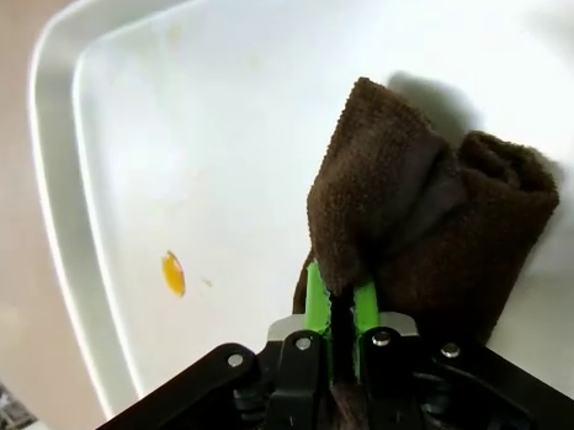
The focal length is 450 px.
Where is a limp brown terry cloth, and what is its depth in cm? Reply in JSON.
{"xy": [425, 216], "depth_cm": 12.2}
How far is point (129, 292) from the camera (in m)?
0.245
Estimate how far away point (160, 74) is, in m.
0.199
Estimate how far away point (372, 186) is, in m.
0.120
